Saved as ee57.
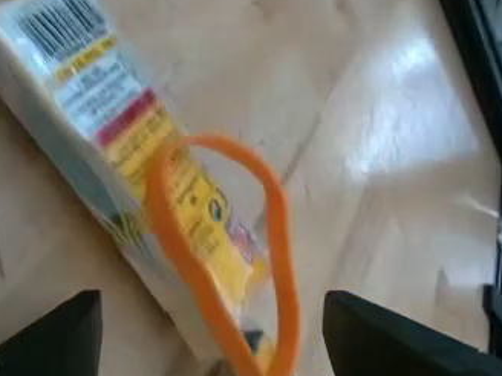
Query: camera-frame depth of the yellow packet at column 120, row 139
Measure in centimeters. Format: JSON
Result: {"value_cm": 10.2}
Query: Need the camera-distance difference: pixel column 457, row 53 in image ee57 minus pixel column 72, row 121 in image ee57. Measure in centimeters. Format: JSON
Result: {"value_cm": 39.2}
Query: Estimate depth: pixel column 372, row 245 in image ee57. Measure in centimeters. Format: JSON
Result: {"value_cm": 24.9}
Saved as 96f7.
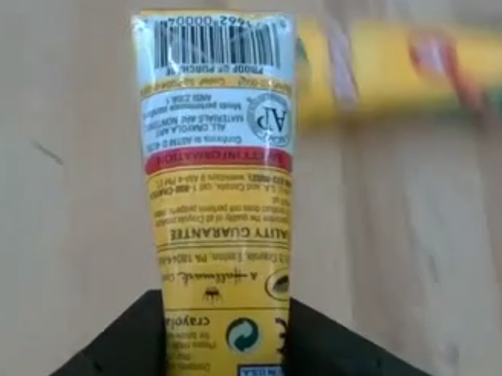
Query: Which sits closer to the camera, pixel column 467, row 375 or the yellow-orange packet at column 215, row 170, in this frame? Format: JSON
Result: {"value": "yellow-orange packet at column 215, row 170"}
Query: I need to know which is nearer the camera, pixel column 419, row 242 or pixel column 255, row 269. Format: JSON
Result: {"value": "pixel column 255, row 269"}
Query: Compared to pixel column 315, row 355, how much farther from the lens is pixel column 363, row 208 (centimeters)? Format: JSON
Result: {"value_cm": 10.0}
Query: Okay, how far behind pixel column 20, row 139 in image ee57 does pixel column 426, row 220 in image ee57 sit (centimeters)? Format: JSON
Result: {"value_cm": 21.6}
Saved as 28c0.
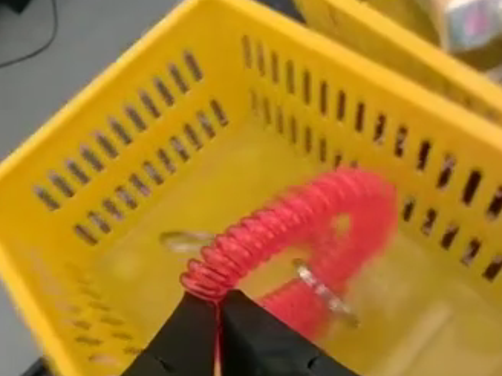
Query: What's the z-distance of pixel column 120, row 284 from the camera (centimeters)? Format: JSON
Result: {"value_cm": 17.8}
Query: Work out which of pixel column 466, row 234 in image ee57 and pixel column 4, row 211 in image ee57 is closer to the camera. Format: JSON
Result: {"value": "pixel column 4, row 211 in image ee57"}
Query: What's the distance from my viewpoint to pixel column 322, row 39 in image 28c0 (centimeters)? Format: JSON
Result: {"value_cm": 14.3}
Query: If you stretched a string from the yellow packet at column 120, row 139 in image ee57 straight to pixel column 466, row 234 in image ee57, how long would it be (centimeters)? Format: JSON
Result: {"value_cm": 33.8}
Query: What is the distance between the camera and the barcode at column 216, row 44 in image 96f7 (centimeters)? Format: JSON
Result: {"value_cm": 8.6}
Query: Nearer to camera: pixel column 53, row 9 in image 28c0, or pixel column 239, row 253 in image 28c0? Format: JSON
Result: {"value": "pixel column 239, row 253 in image 28c0"}
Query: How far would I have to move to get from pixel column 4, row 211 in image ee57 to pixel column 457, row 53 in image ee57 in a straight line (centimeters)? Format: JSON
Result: {"value_cm": 46.9}
